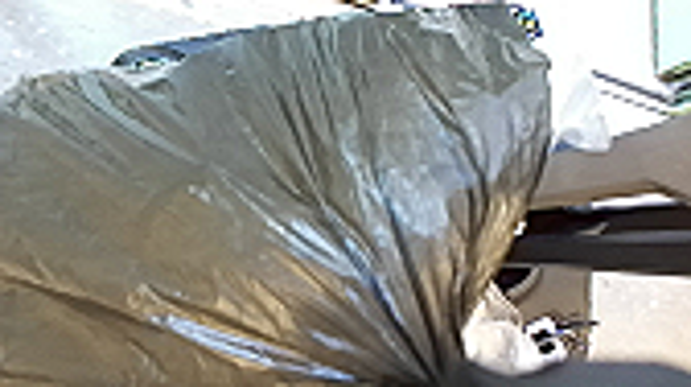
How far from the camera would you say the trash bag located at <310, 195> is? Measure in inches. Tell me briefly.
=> 5.0 inches or so.
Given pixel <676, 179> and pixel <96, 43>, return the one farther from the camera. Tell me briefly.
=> It would be pixel <96, 43>.
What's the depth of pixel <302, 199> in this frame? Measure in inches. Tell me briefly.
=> About 5.0 inches.
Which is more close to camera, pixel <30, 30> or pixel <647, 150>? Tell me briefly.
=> Closer: pixel <647, 150>
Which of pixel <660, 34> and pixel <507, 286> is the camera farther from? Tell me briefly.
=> Pixel <660, 34> sits farther back.
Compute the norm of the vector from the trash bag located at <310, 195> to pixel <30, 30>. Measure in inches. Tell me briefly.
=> Somewhere around 30.8 inches.
